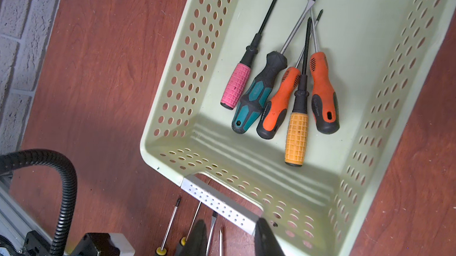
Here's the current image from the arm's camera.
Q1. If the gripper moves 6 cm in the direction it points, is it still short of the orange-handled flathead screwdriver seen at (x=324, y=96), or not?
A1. Yes

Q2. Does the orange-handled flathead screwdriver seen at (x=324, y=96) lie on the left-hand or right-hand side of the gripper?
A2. right

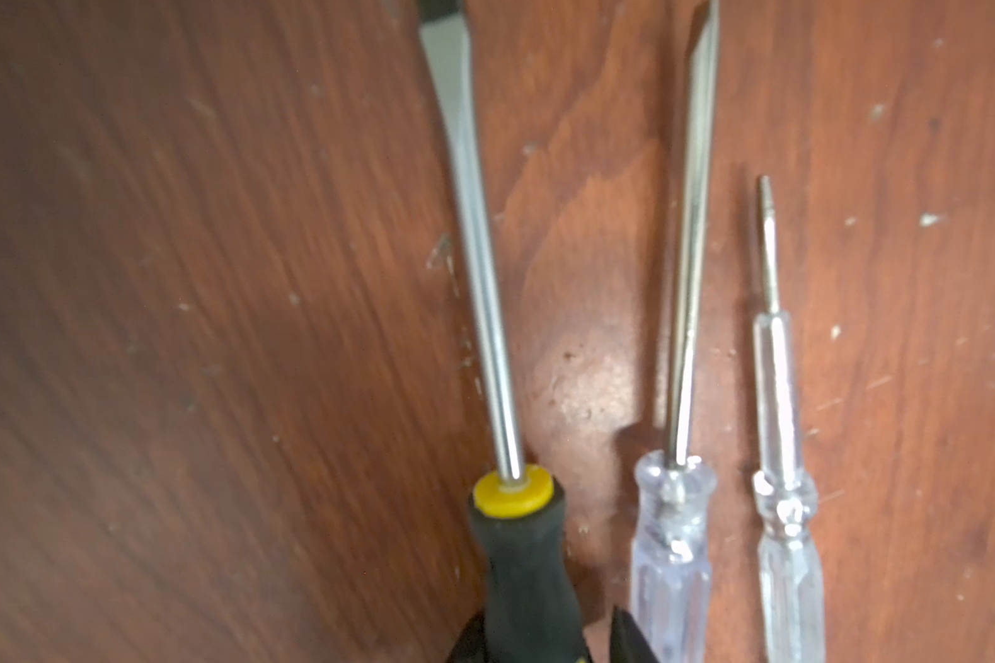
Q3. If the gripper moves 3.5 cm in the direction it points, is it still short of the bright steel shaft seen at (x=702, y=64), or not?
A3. No

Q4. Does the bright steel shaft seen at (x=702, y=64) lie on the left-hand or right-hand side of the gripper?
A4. right

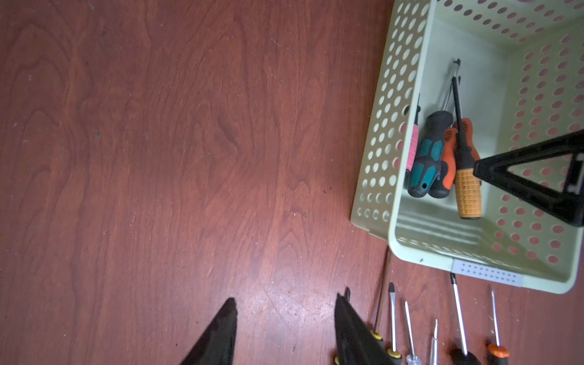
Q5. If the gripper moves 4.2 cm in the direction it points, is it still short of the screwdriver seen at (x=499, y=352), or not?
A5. Yes

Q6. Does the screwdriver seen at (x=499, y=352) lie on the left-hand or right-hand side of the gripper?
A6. right

